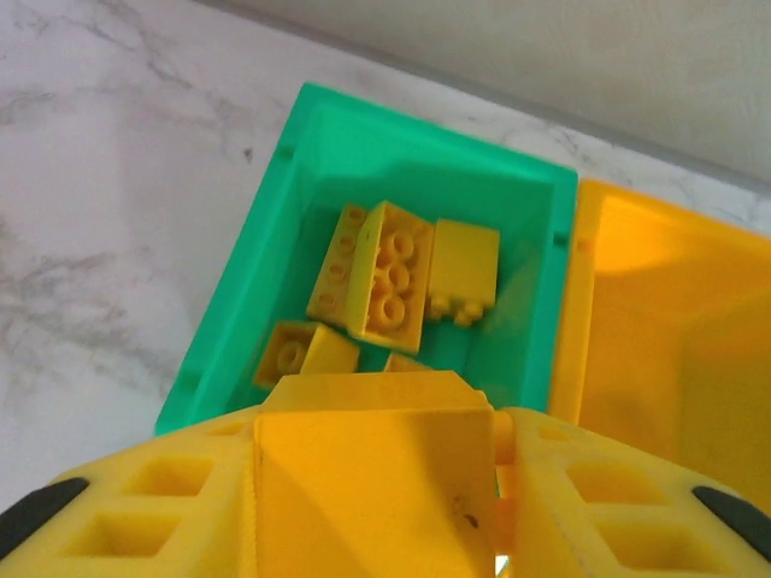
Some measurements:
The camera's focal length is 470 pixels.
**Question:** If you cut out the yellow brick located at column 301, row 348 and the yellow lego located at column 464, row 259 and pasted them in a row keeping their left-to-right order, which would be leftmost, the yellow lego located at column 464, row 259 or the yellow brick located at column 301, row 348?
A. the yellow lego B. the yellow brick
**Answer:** B

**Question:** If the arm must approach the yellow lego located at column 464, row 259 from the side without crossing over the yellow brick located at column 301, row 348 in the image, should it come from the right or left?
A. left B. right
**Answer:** B

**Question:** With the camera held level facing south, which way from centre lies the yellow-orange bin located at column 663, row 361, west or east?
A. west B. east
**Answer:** A

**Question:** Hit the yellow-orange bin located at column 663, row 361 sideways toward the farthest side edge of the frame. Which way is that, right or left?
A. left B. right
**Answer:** A

